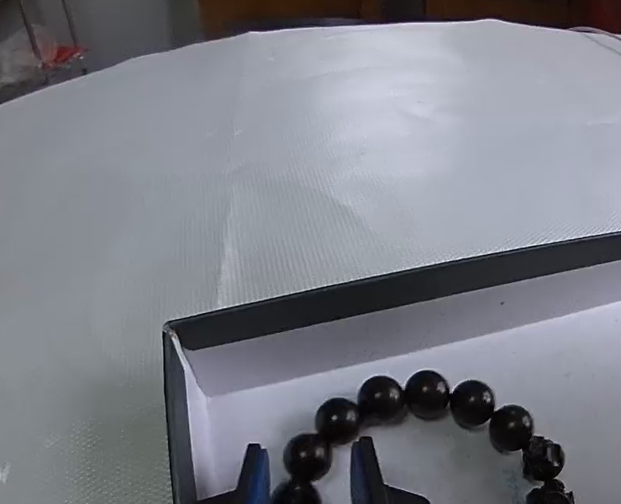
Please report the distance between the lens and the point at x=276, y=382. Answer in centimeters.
15.8 cm

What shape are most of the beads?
Most of the beads are smooth and round, like little balls.

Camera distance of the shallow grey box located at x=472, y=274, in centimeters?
14.7 cm

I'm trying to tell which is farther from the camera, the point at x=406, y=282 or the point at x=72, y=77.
the point at x=72, y=77

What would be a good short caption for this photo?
Dark beaded bracelet in an open box

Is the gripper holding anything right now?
Nothing, its jaws look open

